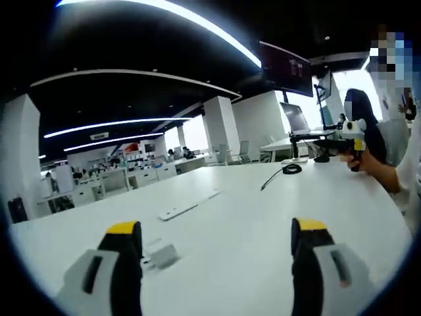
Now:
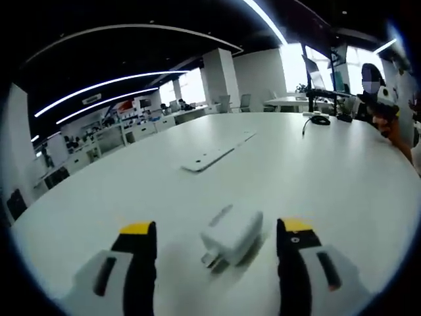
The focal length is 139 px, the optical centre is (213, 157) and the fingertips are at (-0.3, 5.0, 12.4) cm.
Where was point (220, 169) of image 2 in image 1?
[184, 220]
